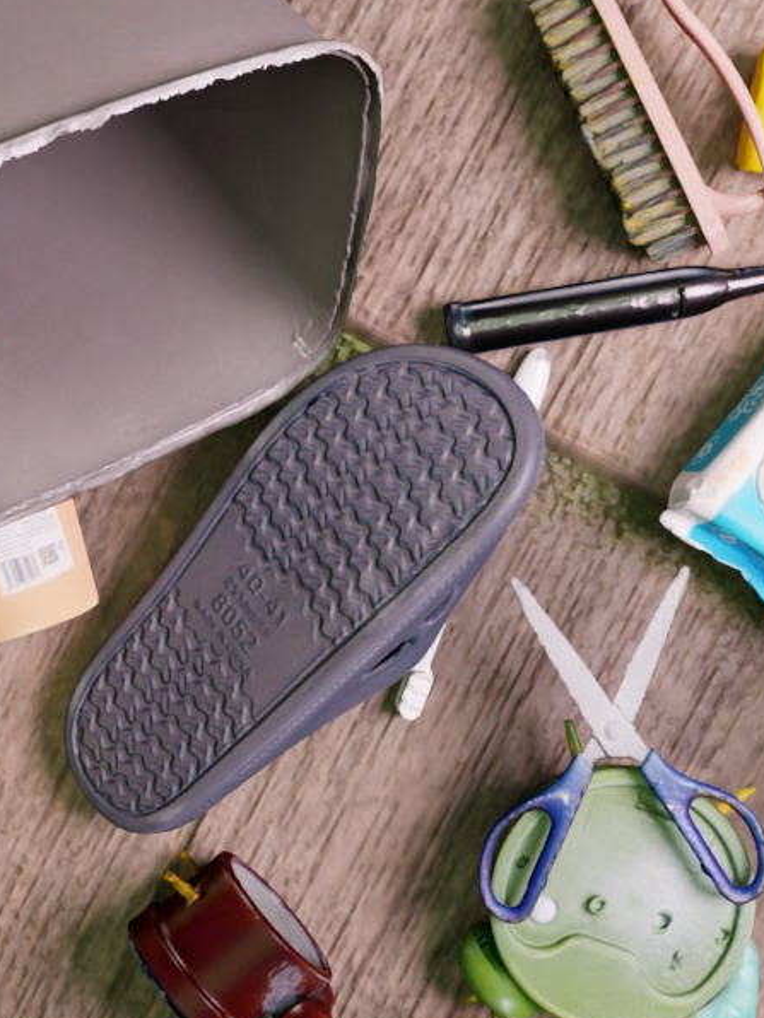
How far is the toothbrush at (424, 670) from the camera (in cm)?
71.3
